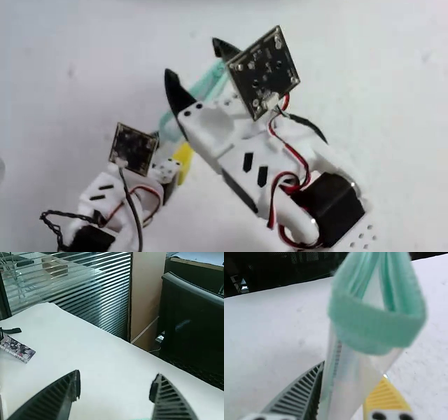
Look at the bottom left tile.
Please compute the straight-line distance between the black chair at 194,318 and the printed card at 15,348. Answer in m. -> 0.505 m
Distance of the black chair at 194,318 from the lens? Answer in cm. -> 54.1 cm
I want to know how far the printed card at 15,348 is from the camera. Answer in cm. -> 53.0 cm
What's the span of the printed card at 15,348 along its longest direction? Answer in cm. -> 9.4 cm
